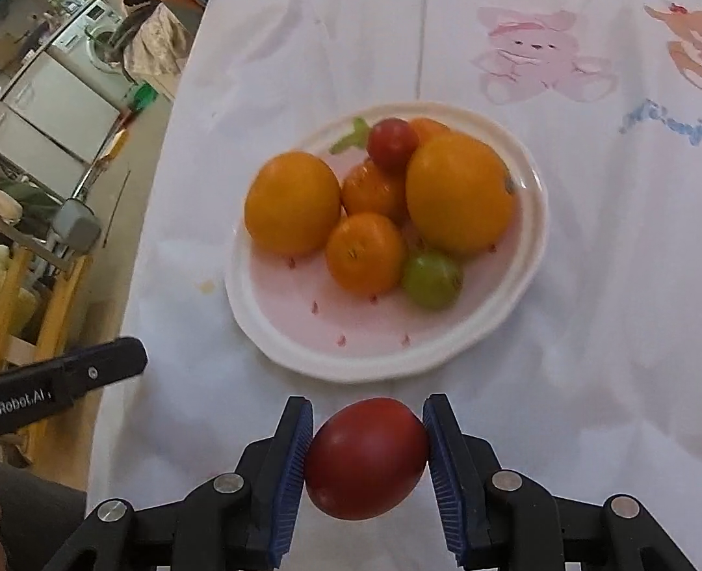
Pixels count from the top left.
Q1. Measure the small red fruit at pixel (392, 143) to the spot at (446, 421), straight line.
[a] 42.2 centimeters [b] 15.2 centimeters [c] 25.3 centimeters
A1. b

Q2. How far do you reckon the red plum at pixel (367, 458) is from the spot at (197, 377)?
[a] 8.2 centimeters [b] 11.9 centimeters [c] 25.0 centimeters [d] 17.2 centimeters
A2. d

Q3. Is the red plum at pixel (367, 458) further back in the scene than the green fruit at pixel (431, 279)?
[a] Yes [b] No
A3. b

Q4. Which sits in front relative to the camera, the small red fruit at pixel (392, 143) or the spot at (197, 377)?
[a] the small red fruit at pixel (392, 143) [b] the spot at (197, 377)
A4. a

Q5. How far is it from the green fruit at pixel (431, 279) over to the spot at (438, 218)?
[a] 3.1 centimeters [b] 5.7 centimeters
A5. a

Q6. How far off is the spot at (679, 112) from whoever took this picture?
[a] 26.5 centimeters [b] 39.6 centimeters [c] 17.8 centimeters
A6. c

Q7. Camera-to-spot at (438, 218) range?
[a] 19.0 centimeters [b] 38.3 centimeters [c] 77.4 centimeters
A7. a

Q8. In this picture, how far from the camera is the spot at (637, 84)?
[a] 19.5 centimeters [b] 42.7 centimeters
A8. a

